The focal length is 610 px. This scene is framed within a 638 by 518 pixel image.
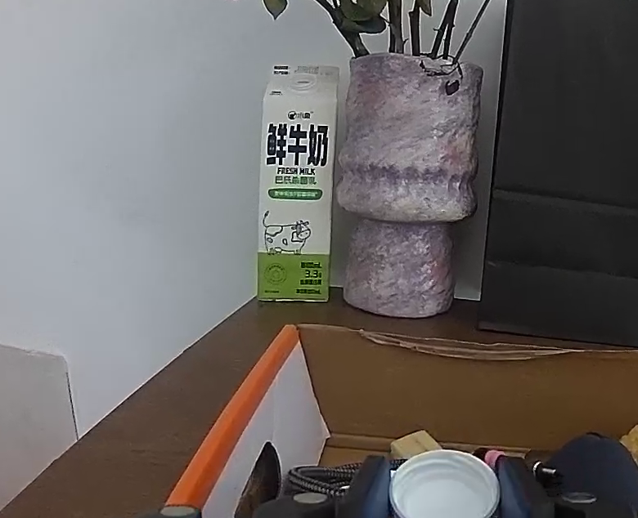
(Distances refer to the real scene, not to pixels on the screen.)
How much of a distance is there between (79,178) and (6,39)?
25.5 centimetres

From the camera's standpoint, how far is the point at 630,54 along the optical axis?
0.470 m

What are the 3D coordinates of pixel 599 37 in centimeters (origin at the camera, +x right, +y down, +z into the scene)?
(23.8, -20.4, 47.8)

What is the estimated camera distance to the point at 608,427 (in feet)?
0.998

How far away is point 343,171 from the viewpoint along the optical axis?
574mm

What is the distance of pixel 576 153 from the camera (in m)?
0.495

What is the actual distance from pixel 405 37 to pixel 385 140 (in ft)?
0.313

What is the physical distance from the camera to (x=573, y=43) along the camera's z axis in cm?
48.4

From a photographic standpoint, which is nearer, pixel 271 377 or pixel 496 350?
pixel 271 377

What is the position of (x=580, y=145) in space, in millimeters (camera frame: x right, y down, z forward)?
(223, -103, 494)

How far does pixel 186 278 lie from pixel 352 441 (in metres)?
0.465

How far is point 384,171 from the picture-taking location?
53.1cm

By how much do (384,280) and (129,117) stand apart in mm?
397

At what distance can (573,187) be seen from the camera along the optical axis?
1.638 feet

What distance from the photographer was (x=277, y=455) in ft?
0.837

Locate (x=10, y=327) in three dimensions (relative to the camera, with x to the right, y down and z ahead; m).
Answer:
(-0.488, 0.091, 0.865)

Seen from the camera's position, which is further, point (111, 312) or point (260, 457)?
point (111, 312)

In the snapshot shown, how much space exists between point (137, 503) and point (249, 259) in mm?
456

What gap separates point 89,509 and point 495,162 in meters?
0.418

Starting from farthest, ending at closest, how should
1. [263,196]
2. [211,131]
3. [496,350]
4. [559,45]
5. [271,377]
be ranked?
[211,131], [263,196], [559,45], [496,350], [271,377]

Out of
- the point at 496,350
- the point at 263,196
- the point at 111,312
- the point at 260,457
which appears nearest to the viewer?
the point at 260,457

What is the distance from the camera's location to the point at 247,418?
232 millimetres
